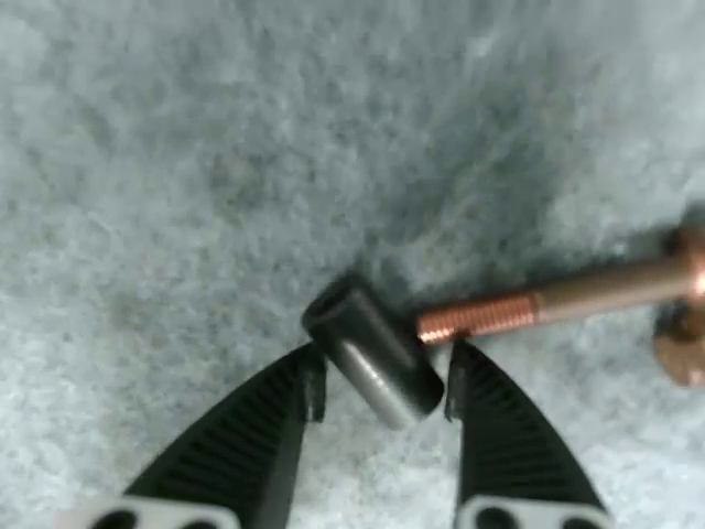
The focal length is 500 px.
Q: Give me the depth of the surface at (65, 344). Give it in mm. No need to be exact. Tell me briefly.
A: Around 123 mm.
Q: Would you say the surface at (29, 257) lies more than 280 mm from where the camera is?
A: no
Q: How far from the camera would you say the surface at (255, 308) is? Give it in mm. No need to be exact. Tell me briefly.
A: 123 mm.
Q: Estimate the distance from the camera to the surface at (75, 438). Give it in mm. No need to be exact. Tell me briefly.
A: Its depth is about 130 mm.
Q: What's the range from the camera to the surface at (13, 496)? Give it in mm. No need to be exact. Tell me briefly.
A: 133 mm, roughly.
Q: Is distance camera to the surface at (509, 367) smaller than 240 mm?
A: yes
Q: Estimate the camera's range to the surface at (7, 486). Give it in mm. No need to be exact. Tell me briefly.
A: 132 mm.
